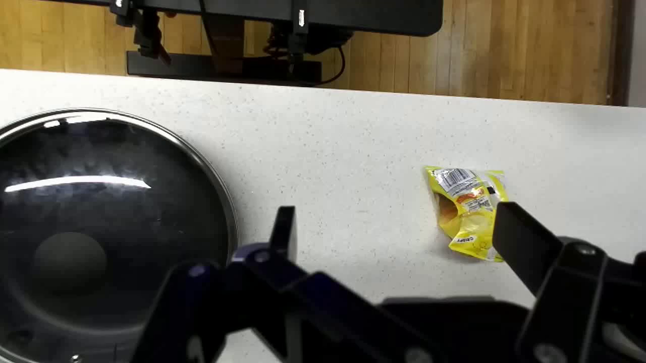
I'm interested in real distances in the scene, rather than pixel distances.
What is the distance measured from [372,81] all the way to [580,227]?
0.961 metres

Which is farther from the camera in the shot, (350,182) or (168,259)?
(350,182)

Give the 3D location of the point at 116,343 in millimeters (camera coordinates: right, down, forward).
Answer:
(-237, 188, 417)

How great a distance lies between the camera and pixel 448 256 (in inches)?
20.91

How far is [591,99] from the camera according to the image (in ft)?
5.506

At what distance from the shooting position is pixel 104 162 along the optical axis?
418 millimetres

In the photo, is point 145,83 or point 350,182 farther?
point 350,182

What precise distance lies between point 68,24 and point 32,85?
946mm

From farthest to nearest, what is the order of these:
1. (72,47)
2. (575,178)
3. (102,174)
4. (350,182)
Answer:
(72,47) → (575,178) → (350,182) → (102,174)

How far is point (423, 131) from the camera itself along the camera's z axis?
50.9cm

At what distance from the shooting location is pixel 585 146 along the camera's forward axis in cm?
57.2

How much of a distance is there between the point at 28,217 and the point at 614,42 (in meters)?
2.184

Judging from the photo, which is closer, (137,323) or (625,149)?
(137,323)

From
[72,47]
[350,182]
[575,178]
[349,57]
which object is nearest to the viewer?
[350,182]

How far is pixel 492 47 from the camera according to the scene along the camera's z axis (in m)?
1.529

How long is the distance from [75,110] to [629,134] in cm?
76.7

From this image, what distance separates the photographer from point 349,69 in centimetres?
137.8

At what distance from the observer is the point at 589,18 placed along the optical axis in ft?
5.404

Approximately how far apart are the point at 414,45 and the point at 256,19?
1111 millimetres

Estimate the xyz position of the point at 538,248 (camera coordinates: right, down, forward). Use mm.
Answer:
(73, 24, 126)

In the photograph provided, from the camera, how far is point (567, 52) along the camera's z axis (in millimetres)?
1629

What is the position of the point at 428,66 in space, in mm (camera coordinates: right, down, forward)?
(405, -440, 1460)

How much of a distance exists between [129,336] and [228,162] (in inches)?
9.05
